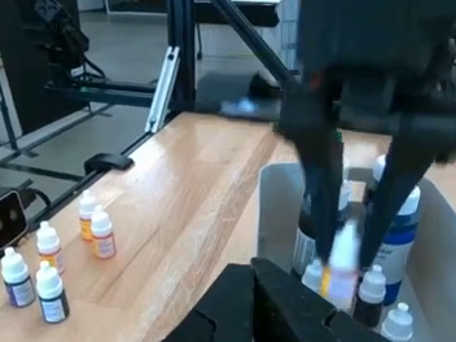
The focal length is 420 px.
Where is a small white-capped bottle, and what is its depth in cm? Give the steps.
Location: (13, 264)
Endpoints: (8, 247), (24, 306)
Span in pixels = sqrt((24 - 8)^2 + (306 - 247)^2) = 61 px
Real span: about 4.7 cm
Depth = focal length * real span / span in pixels = 420 * 4.7 / 61 = 32.4 cm
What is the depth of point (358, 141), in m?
0.606
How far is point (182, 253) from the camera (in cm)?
37.8
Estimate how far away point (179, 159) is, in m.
0.553
